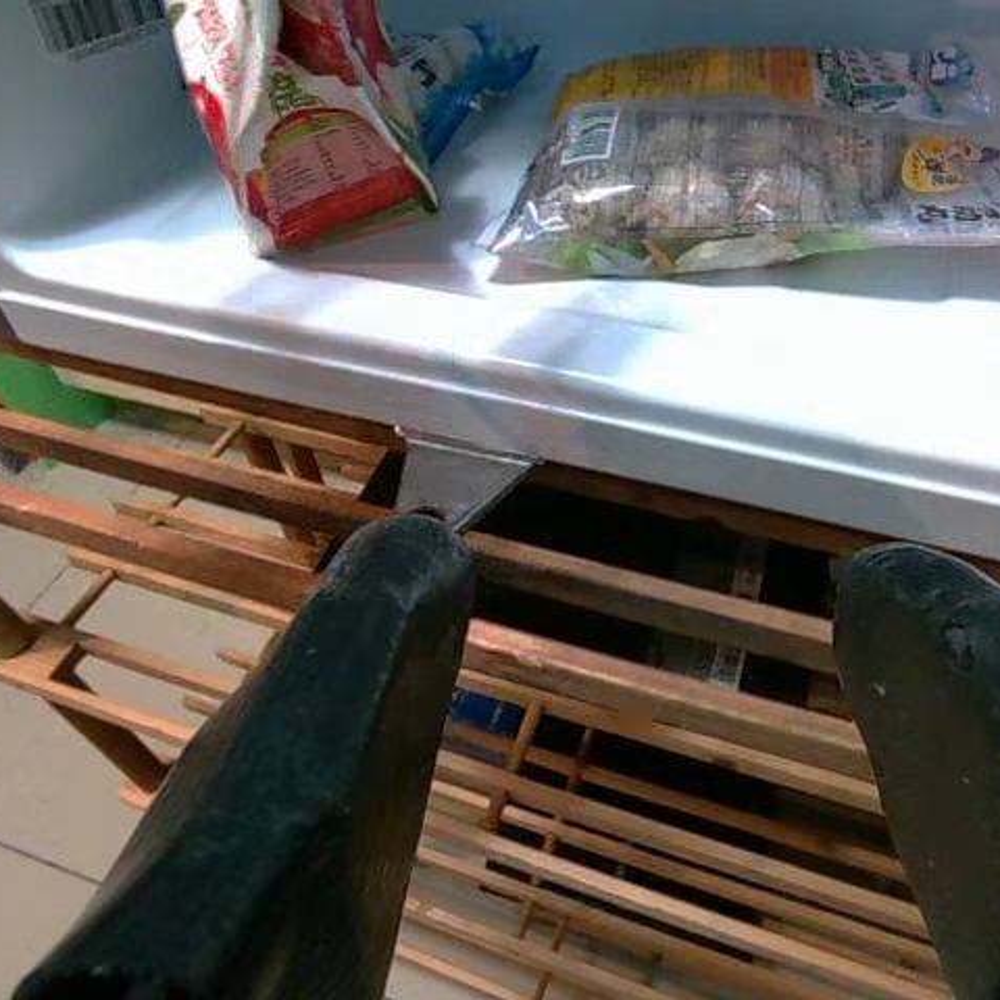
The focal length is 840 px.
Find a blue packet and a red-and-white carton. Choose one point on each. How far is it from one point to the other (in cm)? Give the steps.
Blue packet: pixel (465, 59), depth ≈ 33.5 cm
Red-and-white carton: pixel (305, 115), depth ≈ 25.4 cm
Gap in the image plane ≈ 7.0 cm
Depth gap = 33.5 - 25.4 = 8.1 cm
Distance = √(gap in the image plane² + depth gap²) = √(7.0² + 8.1²) = 10.7 cm
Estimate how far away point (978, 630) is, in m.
0.07
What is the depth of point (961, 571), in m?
0.08
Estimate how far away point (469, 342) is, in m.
0.25
